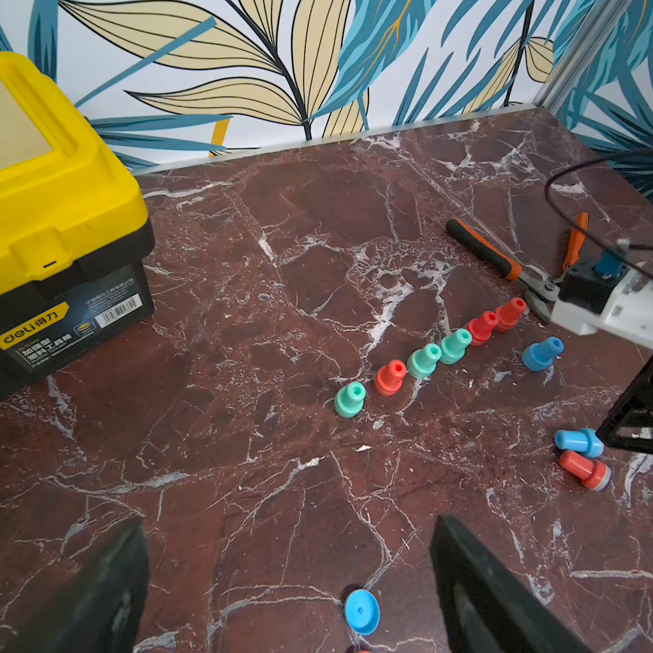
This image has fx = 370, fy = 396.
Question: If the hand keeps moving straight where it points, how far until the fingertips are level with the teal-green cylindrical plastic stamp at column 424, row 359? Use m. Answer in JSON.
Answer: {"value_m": 0.252}

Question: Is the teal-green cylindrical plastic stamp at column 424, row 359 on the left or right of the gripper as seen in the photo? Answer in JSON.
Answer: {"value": "right"}

